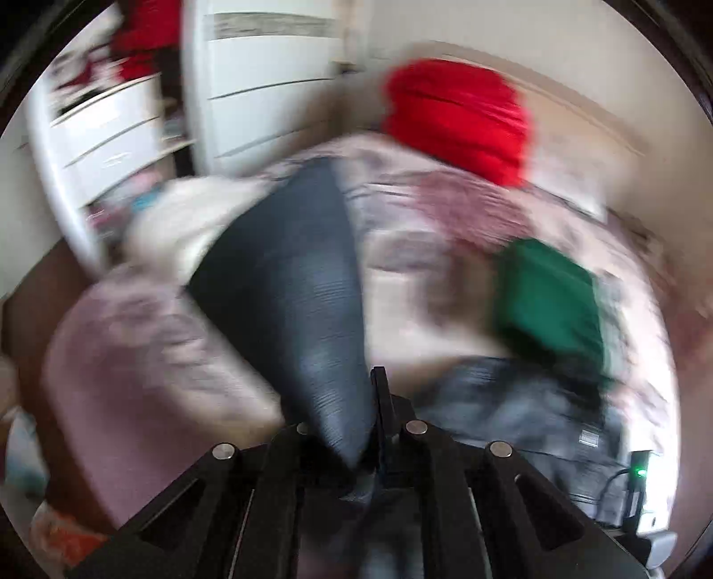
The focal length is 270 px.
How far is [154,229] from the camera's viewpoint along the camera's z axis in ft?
1.295

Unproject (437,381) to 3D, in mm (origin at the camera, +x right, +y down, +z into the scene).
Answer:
(112, 112, 364)

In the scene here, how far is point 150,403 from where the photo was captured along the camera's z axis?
0.949ft

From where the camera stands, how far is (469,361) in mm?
381

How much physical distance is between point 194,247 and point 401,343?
1.209 feet

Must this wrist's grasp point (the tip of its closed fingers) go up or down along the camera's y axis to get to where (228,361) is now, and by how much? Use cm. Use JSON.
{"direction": "down", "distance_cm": 4.7}

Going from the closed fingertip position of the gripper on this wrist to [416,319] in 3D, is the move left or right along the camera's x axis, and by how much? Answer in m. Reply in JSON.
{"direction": "right", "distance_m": 0.096}

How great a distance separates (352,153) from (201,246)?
0.670 metres

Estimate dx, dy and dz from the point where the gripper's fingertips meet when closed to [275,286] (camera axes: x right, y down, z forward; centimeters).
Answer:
(-2.5, -4.0, -4.9)

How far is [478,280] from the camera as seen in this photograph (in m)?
0.513

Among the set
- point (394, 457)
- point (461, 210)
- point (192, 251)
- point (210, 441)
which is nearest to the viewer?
point (394, 457)

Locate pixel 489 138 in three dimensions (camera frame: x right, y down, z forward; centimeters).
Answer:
(46.8, -58.5, 76.7)

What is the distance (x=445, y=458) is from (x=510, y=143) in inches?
42.42

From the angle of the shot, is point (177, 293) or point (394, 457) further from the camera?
point (177, 293)

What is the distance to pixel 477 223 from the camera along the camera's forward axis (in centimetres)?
65.4

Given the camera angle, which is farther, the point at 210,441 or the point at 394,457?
the point at 210,441

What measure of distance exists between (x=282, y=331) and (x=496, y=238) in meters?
0.682

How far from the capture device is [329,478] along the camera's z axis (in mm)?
80

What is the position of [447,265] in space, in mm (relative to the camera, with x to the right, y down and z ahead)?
(181, -74, 530)

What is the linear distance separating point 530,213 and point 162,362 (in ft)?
3.472

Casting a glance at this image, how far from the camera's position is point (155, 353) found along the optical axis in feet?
1.106

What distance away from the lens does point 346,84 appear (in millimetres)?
1348

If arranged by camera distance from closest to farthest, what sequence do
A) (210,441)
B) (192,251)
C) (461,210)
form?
(210,441) → (192,251) → (461,210)

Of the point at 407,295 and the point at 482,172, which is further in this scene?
the point at 482,172

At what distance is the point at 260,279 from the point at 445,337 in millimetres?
384

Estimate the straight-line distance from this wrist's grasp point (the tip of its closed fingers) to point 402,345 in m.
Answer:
0.282

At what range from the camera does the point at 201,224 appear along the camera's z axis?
0.408 metres
